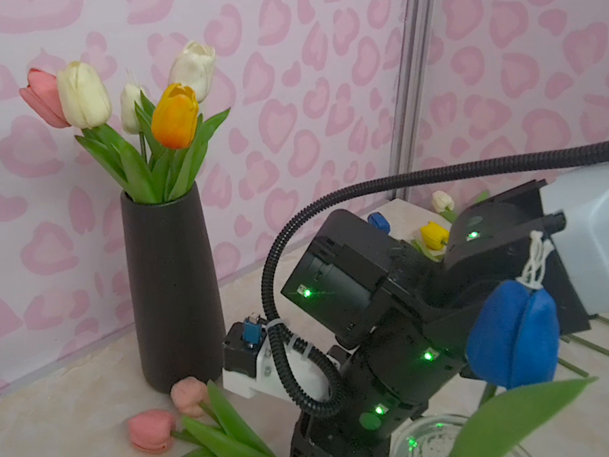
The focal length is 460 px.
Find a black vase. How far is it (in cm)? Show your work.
Pixel: (169, 250)
Edge pixels: (131, 295), (217, 284)
Size in pixels = sqrt((217 - 131)^2 + (295 - 284)^2) = 87 px
Real size: about 8.4 cm
Depth = focal length * real size / size in pixels = 460 * 8.4 / 87 = 44.4 cm
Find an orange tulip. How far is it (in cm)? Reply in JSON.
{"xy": [174, 120], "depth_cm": 31.8}
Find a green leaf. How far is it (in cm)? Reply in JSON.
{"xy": [232, 451], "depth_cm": 40.5}
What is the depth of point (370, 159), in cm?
84.1
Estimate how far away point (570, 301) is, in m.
0.226
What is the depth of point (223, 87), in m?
0.596
